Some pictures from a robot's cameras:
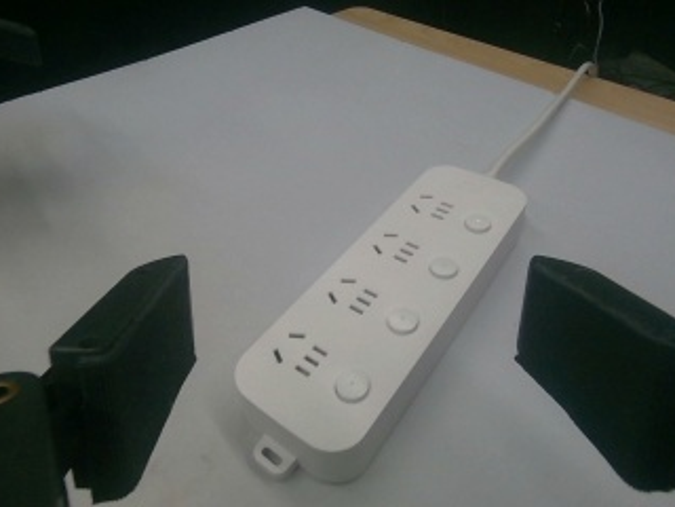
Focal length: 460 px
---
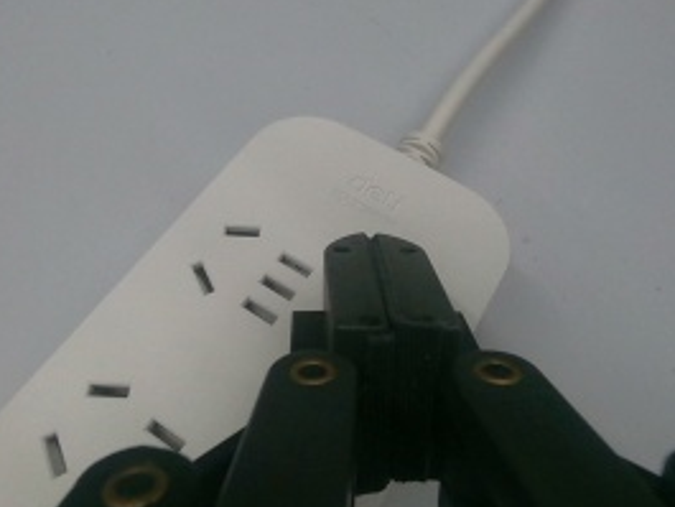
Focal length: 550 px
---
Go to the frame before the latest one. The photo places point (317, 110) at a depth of 44 centimetres.
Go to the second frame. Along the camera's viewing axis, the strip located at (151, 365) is 10 centimetres out.
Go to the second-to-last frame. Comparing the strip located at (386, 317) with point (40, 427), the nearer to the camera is point (40, 427).
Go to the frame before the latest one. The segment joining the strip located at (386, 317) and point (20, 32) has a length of 32 centimetres.
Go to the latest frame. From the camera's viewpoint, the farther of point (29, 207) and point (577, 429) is point (29, 207).
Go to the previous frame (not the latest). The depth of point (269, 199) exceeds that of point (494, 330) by 9 centimetres.
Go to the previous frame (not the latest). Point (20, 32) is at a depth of 30 centimetres.
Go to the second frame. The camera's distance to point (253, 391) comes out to 10 centimetres.
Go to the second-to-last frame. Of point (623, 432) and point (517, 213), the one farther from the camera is point (517, 213).
